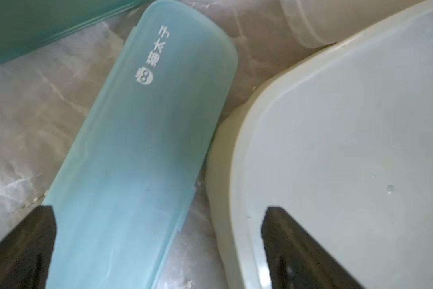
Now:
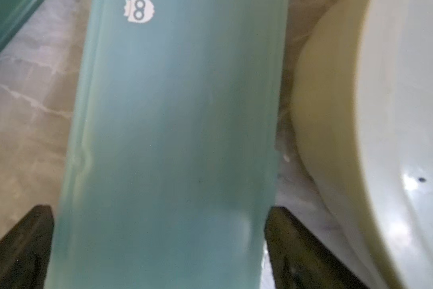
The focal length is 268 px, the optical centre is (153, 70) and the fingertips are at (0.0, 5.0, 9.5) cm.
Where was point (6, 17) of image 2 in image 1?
[61, 31]
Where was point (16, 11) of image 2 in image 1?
[68, 30]
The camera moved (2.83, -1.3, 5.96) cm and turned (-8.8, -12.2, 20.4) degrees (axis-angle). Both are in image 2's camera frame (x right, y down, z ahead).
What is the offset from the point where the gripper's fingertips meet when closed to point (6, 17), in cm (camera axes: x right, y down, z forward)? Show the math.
Same point in image 1: (61, 31)
Lens distortion: small
Without the rotation = (61, 31) rotated by (8.8, 12.2, -20.4) degrees = (104, 16)
Shift in x = 104 - 6 = 98 px
Pixels from centre = 104 - 153 = -49 px
Depth = (focal length × move right - pixels from centre × move ahead) / shift = (268 × 2.83 - (-49) × 5.96) / 98 = (758.44 - (-292.04)) / 98 = 1050.48 / 98 = 10.7 cm
Right of the camera = (x - centre x) × depth / focal length = (6 - 153) × 10.7 / 268 = -5.9 cm
Down from the camera = (y - centre y) × depth / focal length = (17 - 70) × 10.7 / 268 = -2.1 cm
Offset = (right, down, depth) - fingertips = (-5.9, -2.1, 10.7) - (0.0, 5.0, 9.5) = (-5.9, -7.1, 1.2) cm
Between the fingers? no
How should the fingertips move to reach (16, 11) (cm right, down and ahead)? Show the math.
Same point in image 1: (68, 30)
Lens distortion: small
Without the rotation = (68, 30) rotated by (8.8, 12.2, -20.4) degrees = (110, 12)
Shift in x = 110 - 16 = 94 px
Pixels from centre = 110 - 153 = -43 px
Depth = (focal length × move right - pixels from centre × move ahead) / shift = (268 × 2.83 - (-43) × 5.96) / 94 = (758.44 - (-256.28)) / 94 = 1014.72 / 94 = 10.8 cm
Right of the camera ≈ -5.6 cm
Down from the camera ≈ -2.2 cm
Offset = (right, down, depth) - fingertips = (-5.6, -2.2, 10.8) - (0.0, 5.0, 9.5) = (-5.6, -7.2, 1.3) cm
Between the fingers? no
